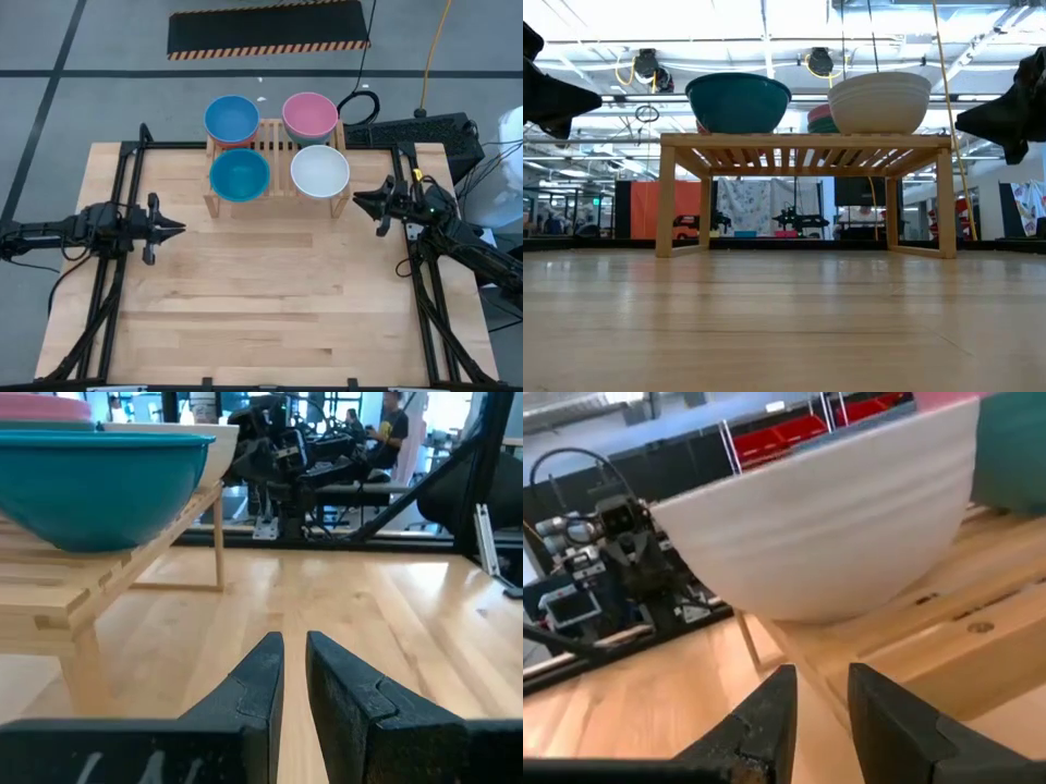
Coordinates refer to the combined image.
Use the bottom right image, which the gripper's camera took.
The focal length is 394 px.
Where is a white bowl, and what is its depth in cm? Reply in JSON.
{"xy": [816, 513], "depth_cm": 12.3}
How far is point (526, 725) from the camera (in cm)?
58.7
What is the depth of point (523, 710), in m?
0.65
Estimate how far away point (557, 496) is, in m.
4.22
